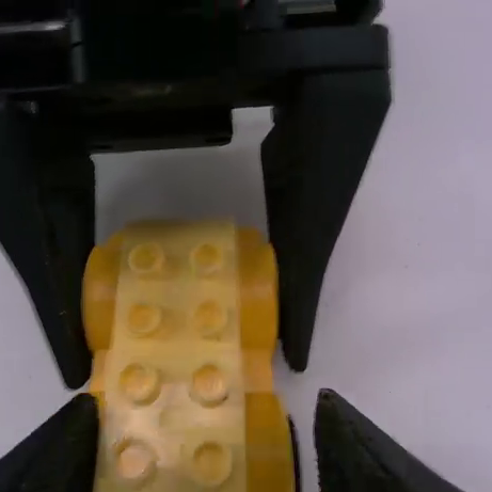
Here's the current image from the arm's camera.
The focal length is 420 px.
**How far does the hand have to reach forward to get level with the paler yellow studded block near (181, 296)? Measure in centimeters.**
2.1 centimeters

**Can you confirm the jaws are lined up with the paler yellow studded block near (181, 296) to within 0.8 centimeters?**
nope

